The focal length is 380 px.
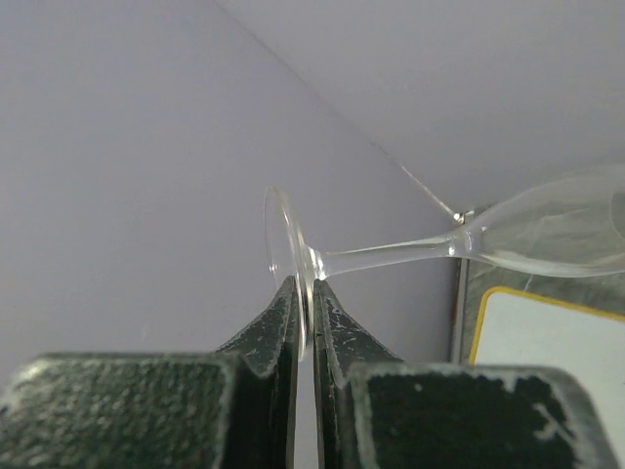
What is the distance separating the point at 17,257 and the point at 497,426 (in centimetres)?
32.1

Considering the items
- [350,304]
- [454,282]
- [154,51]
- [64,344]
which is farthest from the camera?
[454,282]

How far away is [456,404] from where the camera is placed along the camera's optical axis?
31 millimetres

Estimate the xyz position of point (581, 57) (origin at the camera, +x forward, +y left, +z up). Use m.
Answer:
(0.394, -0.281, 0.187)

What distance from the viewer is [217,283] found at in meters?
0.367

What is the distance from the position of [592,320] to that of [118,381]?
19.82 inches

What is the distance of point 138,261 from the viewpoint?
1.052ft

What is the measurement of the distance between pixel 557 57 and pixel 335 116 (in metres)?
0.260

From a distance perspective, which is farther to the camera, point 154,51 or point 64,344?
point 154,51

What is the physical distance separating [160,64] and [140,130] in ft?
0.239

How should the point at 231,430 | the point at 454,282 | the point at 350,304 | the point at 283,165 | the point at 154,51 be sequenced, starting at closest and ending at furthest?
the point at 231,430
the point at 154,51
the point at 283,165
the point at 350,304
the point at 454,282

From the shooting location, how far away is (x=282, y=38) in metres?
0.457

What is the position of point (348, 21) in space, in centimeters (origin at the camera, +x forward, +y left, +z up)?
(41.8, -4.0, 23.8)

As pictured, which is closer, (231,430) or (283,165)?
(231,430)

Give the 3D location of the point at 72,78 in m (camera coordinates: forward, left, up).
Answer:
(0.305, 0.193, 0.128)

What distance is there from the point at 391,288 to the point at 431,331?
4.63 inches

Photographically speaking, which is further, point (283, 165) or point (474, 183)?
point (474, 183)

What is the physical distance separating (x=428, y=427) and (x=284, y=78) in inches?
19.26

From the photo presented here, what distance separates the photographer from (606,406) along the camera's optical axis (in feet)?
1.244

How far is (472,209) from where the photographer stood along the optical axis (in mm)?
686

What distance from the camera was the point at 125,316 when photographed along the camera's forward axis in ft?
1.007

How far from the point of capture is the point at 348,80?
491mm

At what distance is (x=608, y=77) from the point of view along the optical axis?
40.6 centimetres
